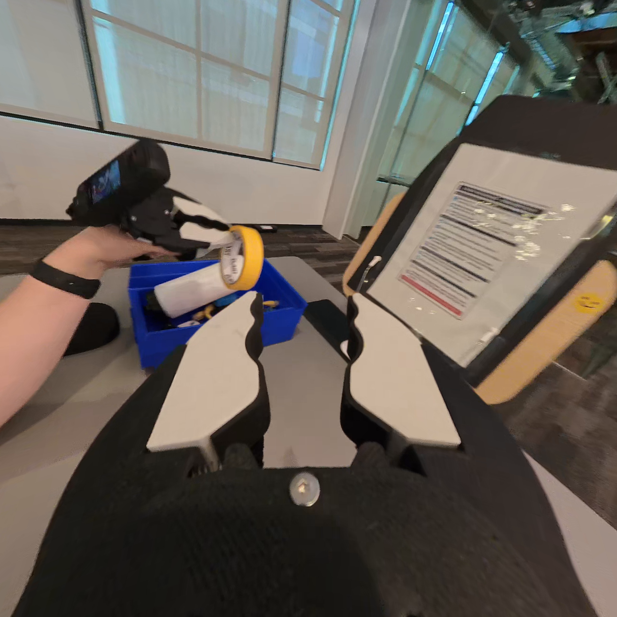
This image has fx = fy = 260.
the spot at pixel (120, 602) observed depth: 3.8 cm
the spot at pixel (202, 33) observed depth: 210.8 cm
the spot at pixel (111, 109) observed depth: 205.1 cm
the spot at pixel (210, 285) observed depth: 52.7 cm
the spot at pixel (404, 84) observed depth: 293.7 cm
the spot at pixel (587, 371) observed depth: 201.6 cm
